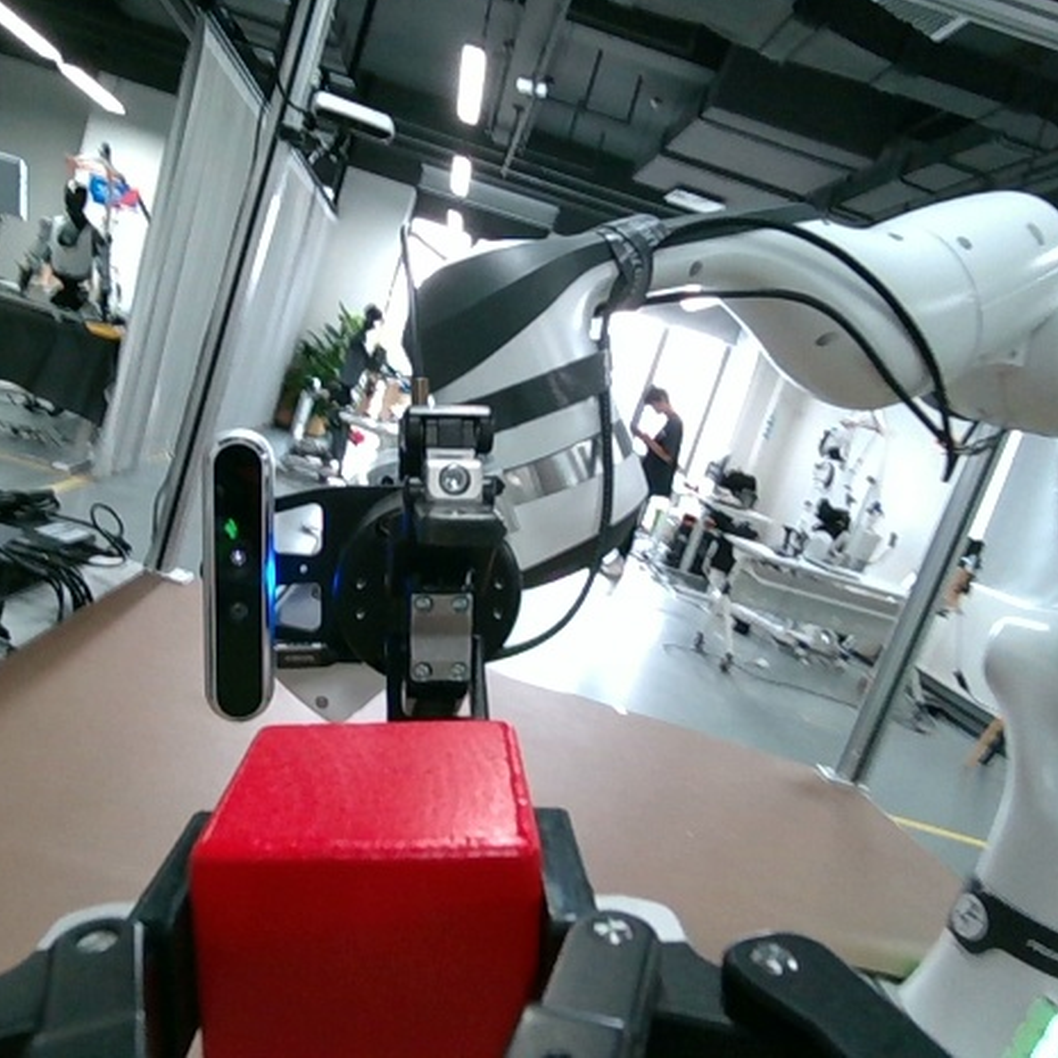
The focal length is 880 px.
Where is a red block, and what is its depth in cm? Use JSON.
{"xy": [367, 858], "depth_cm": 12.5}
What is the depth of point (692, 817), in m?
1.147
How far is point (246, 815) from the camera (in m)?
0.136
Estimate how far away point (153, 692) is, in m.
1.019
